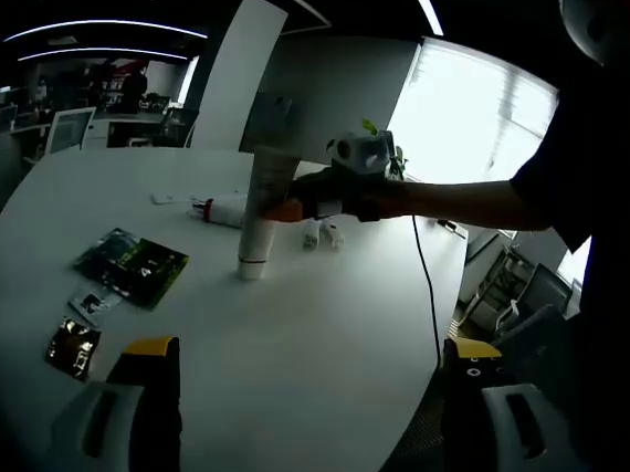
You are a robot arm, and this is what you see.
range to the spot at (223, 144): 8.9 feet
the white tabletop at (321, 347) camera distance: 0.9 feet
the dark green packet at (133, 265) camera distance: 0.8 feet
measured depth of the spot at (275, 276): 1.2 feet
